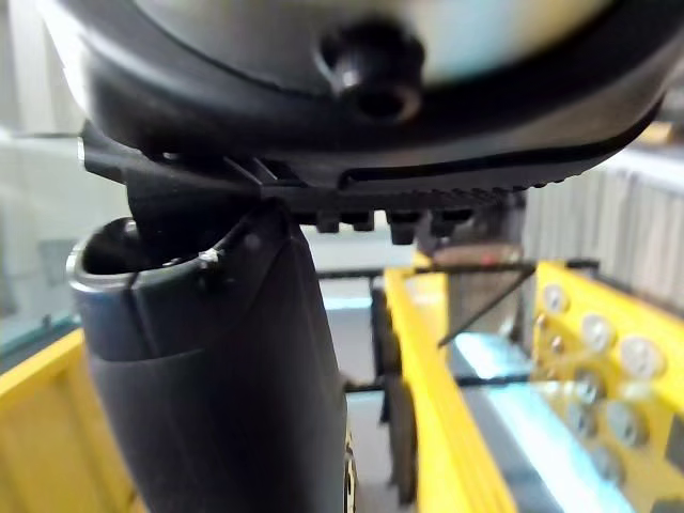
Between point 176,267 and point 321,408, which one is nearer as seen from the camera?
point 176,267

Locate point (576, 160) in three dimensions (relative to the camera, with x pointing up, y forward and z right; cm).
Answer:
(2.0, 6.3, 4.5)

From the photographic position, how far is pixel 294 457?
0.070 meters

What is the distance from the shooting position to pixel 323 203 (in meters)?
0.084

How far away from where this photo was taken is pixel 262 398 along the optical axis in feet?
0.210

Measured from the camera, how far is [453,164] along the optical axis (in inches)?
2.59

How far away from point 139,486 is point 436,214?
0.299ft

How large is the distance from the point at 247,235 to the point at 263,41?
34 millimetres

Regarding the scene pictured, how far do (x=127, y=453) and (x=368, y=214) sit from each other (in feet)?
0.248

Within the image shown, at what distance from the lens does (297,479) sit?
2.75 inches

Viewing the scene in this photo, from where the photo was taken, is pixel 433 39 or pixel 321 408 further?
pixel 321 408

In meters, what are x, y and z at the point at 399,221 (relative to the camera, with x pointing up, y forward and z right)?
(0.011, 0.093, 0.015)

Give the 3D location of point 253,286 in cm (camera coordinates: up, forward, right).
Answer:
(-0.5, 6.5, -1.9)

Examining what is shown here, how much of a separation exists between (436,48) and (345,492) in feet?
0.360

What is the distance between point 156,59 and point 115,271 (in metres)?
0.044

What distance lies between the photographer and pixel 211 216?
71 millimetres

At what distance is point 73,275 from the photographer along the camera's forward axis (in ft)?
0.201

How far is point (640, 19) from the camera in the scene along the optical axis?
0.043 meters

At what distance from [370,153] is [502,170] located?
0.092 feet

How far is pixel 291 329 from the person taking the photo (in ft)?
0.236
